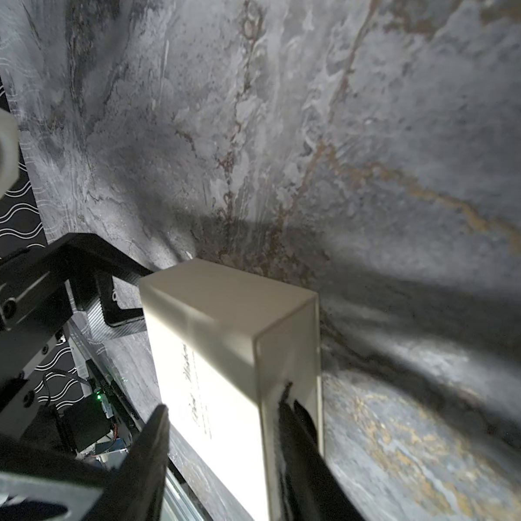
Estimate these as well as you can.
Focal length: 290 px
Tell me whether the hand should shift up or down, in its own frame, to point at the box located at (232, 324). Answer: Up.
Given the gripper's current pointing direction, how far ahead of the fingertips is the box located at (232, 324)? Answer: 0.5 inches.
